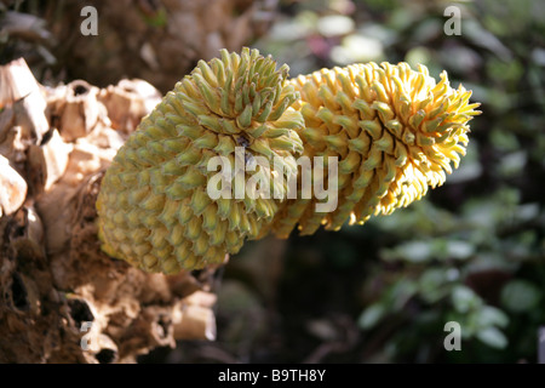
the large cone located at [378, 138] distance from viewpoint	86.2 centimetres
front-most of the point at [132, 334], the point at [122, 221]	the point at [122, 221]
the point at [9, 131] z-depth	93.0 centimetres
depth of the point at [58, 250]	94.8 centimetres
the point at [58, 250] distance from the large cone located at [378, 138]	36.5 centimetres
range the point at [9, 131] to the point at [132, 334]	26.7 centimetres
